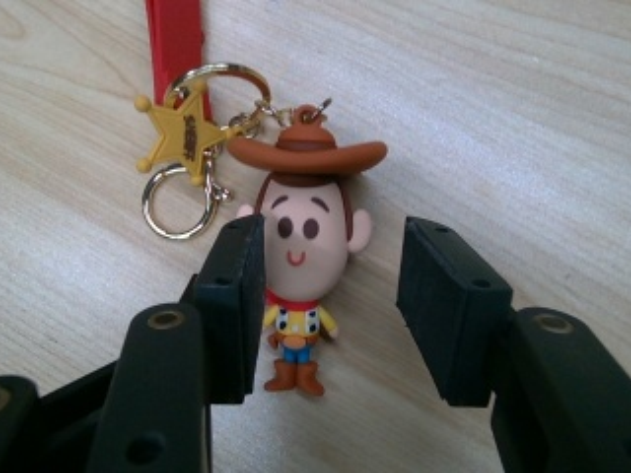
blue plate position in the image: not in frame
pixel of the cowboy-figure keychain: (x=306, y=257)
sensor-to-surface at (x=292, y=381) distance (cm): 11.6
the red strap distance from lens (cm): 12.3
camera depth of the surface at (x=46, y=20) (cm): 14.1
